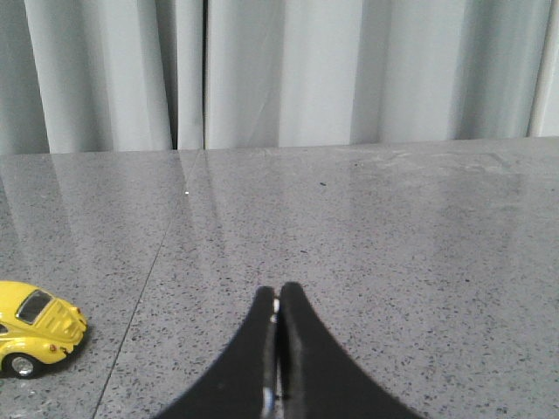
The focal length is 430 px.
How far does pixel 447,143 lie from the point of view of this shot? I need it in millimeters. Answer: about 697 mm
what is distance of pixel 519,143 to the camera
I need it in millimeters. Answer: about 690 mm
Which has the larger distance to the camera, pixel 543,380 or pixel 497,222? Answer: pixel 497,222
